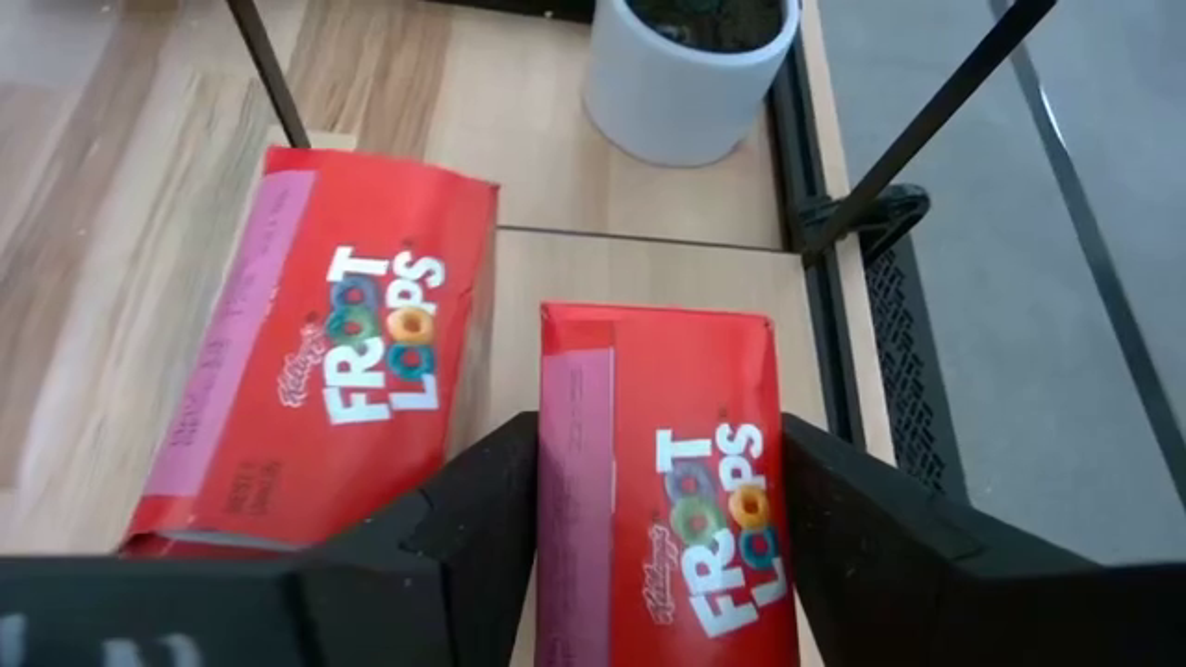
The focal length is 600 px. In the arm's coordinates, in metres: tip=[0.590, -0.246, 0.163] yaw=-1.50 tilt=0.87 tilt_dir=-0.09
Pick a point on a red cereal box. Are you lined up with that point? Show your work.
Red cereal box: at (679, 501)
Spot straight below the gripper: (655, 439)
Error right in the image: about -0.001 m
Error up in the image: about -0.014 m
Image right, in the arm's axes = (cos(yaw), sin(yaw)) = (cos(-1.50), sin(-1.50)) = (0.071, -0.997)
Image up, in the arm's axes = (-sin(yaw), cos(yaw)) = (0.997, 0.071)
Move = error right * image right + error up * image up = -0.001 * (0.071, -0.997) + (-0.014) * (0.997, 0.071) = (-0.014, 0.000) m
Goal = tip + move = (0.590, -0.246) + (-0.014, 0.000) = (0.576, -0.246) m
Length of the move = sqrt((-0.014)^2 + 0.000^2) = 0.014 m
Lined up (within 0.02 m)? 0.014 < 0.02, so yes
